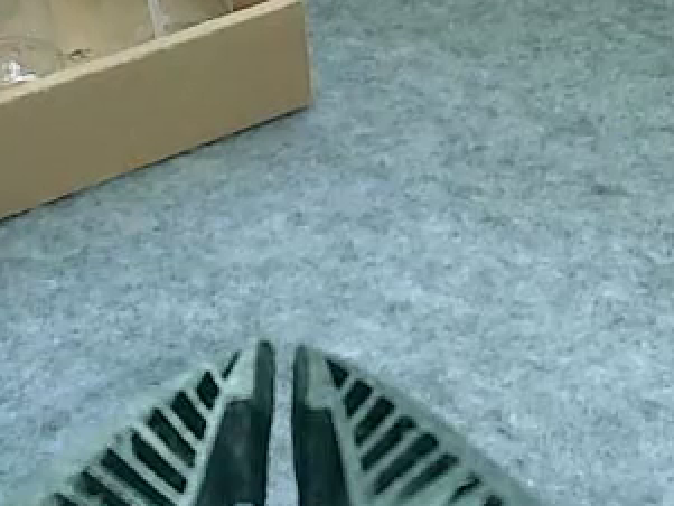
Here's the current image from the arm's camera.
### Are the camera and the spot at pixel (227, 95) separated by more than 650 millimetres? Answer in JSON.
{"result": false}

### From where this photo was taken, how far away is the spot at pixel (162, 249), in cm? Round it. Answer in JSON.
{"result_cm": 28}

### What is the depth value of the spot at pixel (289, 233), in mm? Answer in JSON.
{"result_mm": 279}

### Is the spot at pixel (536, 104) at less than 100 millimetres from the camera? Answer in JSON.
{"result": false}

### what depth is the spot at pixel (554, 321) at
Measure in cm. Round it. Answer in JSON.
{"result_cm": 25}

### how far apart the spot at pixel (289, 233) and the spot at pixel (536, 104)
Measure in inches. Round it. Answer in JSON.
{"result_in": 4}

